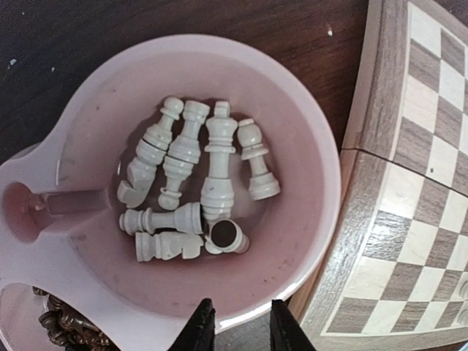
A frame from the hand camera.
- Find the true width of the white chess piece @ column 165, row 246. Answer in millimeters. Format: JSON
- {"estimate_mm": 15}
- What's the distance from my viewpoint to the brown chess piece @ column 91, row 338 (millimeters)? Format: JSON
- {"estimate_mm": 133}
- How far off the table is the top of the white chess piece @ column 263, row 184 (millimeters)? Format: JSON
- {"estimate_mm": 25}
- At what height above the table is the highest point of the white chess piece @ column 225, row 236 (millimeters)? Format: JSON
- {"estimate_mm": 35}
